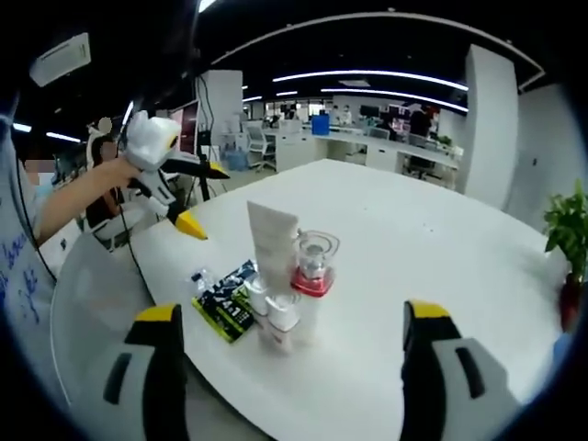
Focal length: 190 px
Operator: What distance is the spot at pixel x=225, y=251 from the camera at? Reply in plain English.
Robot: Relative to the camera, the spot at pixel x=225, y=251 sits at a depth of 16.1 inches.
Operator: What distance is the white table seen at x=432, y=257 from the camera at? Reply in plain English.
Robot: Relative to the camera, the white table seen at x=432, y=257 sits at a depth of 14.4 inches.
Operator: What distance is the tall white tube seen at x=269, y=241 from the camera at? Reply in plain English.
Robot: Relative to the camera, the tall white tube seen at x=269, y=241 sits at a depth of 7.4 inches.
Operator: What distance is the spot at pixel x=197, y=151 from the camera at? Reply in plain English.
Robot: Relative to the camera, the spot at pixel x=197, y=151 sits at a depth of 23.9 inches.
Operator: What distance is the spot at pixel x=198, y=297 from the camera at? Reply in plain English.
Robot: Relative to the camera, the spot at pixel x=198, y=297 sits at a depth of 11.5 inches.
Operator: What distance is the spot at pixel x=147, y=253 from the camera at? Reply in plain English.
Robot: Relative to the camera, the spot at pixel x=147, y=253 sits at a depth of 15.3 inches.
